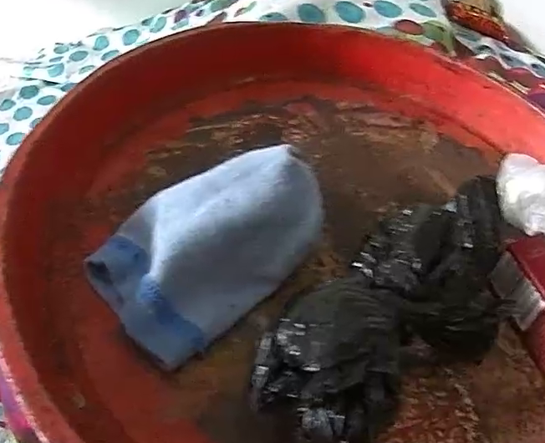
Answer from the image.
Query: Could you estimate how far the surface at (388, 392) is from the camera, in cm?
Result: Somewhere near 15.9 cm.
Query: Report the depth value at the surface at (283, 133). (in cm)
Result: Approximately 29.5 cm.
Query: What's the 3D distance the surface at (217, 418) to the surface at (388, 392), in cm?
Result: Roughly 6.3 cm.
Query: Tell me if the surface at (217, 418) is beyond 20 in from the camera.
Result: no
